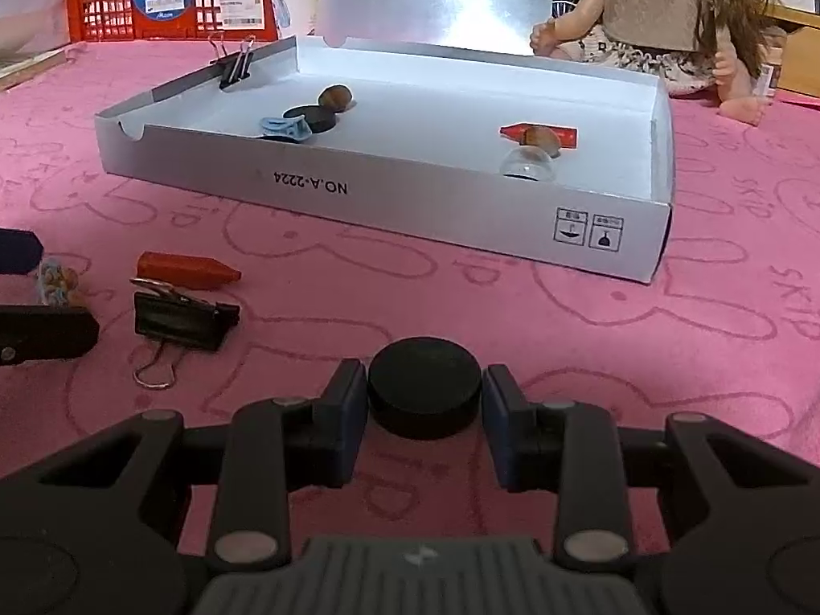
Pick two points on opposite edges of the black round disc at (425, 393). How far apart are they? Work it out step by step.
True size: about 2.6 cm
Endpoints: (425, 337), (425, 440)
Size in the image = 440 - 337 = 103 px
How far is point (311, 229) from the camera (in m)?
0.265
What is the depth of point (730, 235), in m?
0.273
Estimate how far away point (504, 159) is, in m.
0.334
